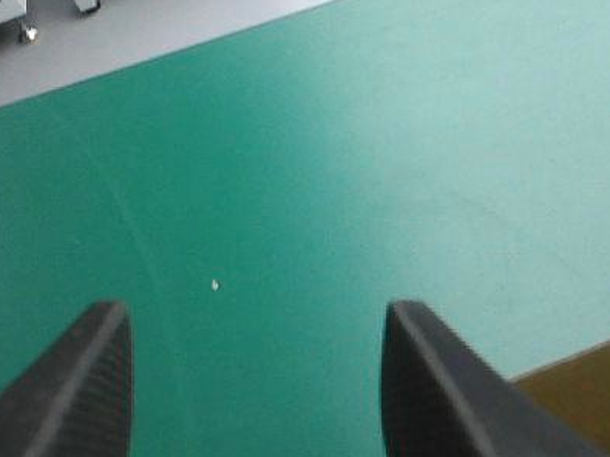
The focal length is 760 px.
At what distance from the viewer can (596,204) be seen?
18.25 inches

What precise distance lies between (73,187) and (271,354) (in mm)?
230

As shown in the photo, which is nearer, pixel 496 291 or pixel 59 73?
pixel 496 291

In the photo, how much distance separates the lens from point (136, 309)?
1.649 feet

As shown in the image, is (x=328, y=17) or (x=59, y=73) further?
(x=59, y=73)

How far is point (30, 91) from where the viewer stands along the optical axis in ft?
6.59

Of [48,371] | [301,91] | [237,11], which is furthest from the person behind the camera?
[237,11]

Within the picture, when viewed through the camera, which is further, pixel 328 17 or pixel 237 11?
pixel 237 11

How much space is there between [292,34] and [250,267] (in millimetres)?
227

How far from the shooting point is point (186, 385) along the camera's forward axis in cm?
46.1

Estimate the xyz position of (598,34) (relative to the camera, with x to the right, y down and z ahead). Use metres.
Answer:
(0.203, -0.135, 0.538)

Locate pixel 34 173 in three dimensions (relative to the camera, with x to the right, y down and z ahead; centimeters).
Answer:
(-21.9, -4.4, 60.7)

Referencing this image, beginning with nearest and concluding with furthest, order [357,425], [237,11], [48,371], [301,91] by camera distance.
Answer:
[48,371] < [357,425] < [301,91] < [237,11]

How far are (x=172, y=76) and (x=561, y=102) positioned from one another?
309 mm

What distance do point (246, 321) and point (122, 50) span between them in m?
1.69

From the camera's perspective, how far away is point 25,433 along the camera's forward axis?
80 mm

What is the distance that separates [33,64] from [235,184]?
1748 millimetres

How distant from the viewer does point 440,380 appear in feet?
0.31

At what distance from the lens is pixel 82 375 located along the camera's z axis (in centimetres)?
9.3

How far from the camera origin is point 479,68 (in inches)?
21.57

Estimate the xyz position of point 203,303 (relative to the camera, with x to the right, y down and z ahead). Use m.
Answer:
(-0.065, 0.048, 0.492)

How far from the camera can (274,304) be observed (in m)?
0.48

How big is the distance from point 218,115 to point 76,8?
1804mm
